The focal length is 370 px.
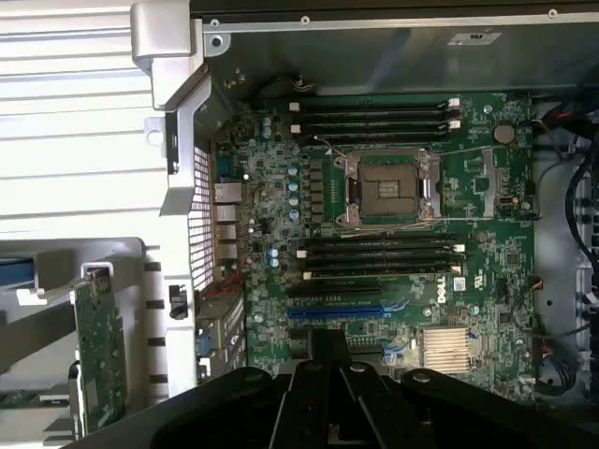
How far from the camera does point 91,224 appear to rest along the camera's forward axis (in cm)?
37.7

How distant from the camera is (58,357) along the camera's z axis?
0.374 metres

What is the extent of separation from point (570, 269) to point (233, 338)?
33.9 centimetres

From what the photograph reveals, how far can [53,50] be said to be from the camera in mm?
365

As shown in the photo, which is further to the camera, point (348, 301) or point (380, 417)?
point (348, 301)

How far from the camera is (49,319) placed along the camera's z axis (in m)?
0.323

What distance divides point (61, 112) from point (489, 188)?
42.1 cm

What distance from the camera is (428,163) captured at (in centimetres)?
34.8

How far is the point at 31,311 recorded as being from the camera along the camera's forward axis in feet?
1.219

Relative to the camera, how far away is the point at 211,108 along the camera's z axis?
0.243 meters

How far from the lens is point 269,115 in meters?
0.351

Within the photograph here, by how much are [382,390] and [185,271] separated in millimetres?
142

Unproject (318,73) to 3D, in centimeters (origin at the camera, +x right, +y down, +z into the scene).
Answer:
(1.6, -12.8, 30.3)

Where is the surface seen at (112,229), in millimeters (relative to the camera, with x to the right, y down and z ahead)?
(-192, 1, 378)

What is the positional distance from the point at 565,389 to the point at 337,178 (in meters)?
0.301

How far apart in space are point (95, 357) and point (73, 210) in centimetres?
15.6

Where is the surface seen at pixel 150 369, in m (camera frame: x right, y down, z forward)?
(-0.155, 0.148, 0.382)

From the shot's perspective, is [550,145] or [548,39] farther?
[550,145]

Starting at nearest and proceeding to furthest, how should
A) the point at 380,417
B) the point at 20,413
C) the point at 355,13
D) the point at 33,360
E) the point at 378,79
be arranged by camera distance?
the point at 380,417
the point at 355,13
the point at 378,79
the point at 20,413
the point at 33,360

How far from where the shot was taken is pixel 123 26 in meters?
0.363

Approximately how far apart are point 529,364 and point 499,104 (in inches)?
10.09

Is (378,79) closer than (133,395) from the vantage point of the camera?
Yes

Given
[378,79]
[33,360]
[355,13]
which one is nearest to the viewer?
[355,13]
